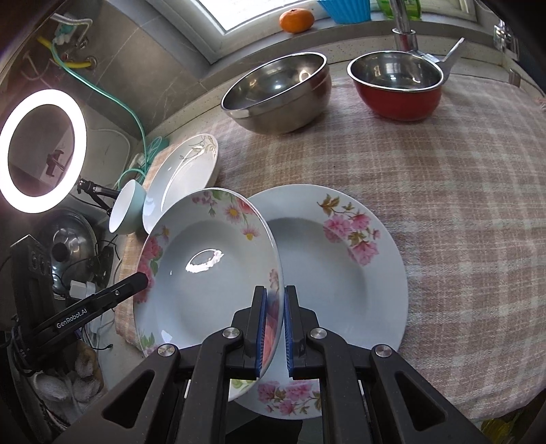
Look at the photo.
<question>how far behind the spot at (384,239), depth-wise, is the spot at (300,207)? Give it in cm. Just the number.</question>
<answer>4.5</answer>
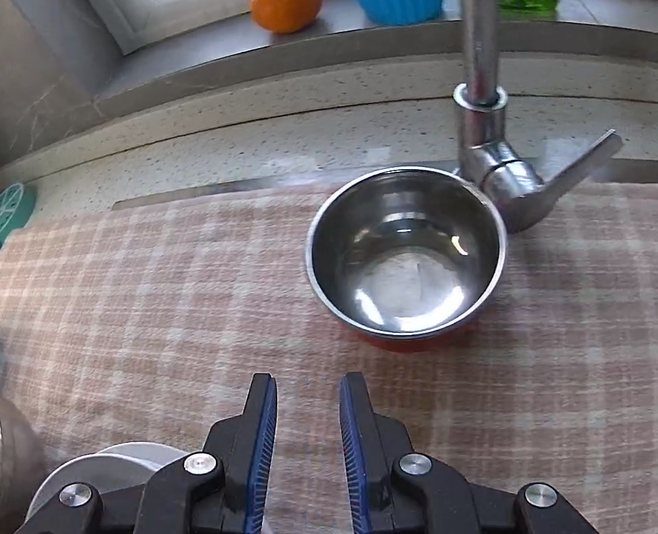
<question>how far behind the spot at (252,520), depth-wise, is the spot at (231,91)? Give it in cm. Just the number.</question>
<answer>34.9</answer>
